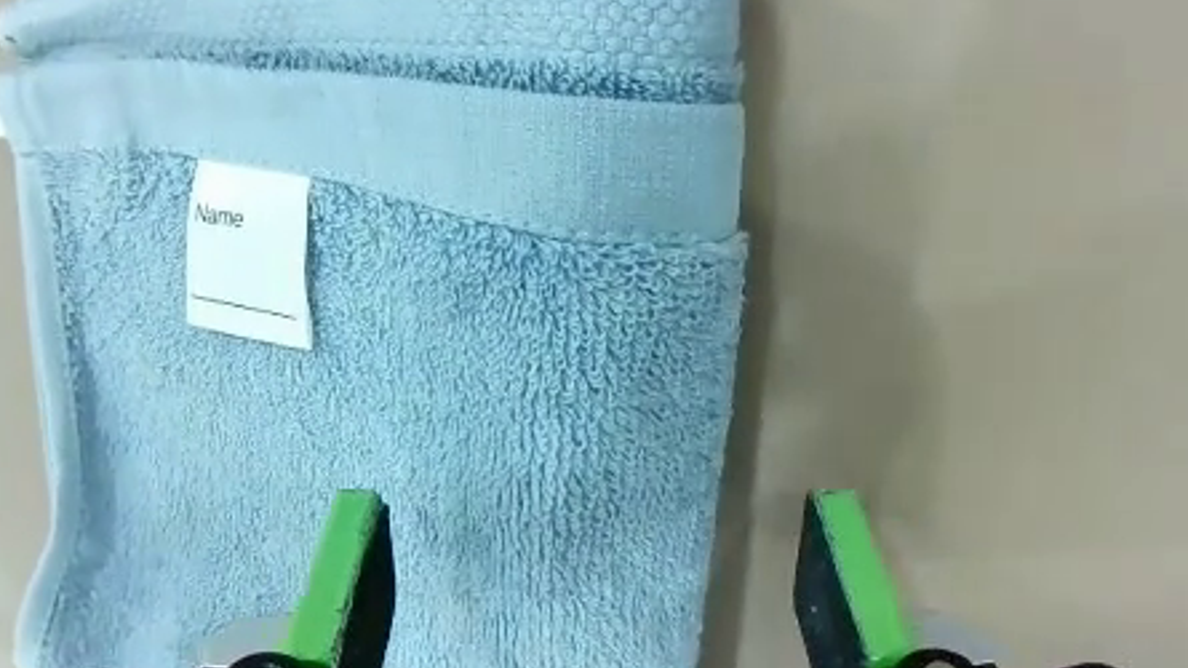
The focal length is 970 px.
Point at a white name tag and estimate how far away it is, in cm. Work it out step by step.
Position in the image: (252, 257)
Opposite edges: (248, 169), (248, 338)
Size in pixels = 338 - 169 = 169 px
Actual size ≈ 3.1 cm
Distance from the camera = focal length * actual size / size in pixels = 970 * 3.1 / 169 = 17.8 cm
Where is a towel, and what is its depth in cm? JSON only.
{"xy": [409, 332], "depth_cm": 15.6}
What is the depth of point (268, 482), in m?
0.181
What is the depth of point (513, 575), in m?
0.154
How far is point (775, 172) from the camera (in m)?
0.147
